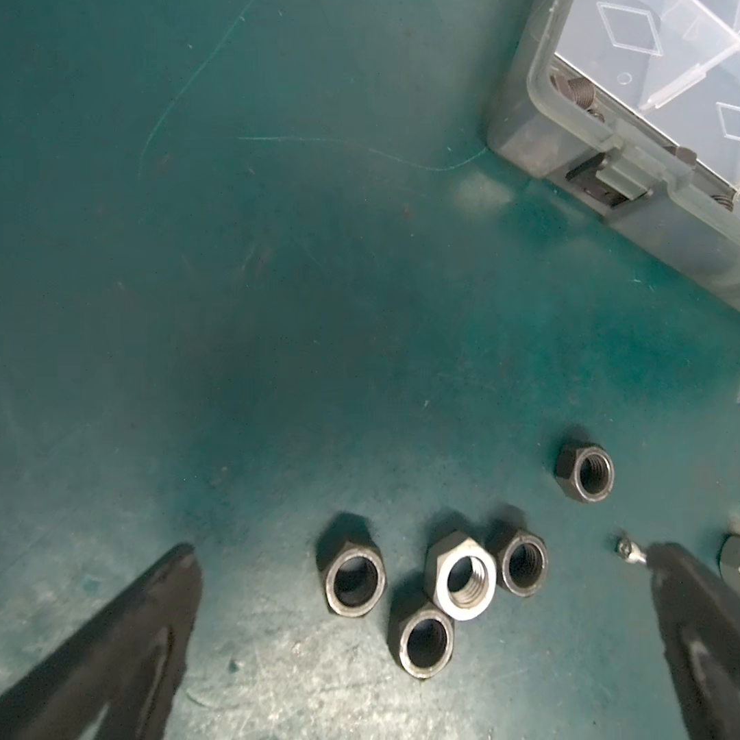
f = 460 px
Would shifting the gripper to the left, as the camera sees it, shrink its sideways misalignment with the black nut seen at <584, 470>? No
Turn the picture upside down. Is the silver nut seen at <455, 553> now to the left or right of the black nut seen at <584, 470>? Right
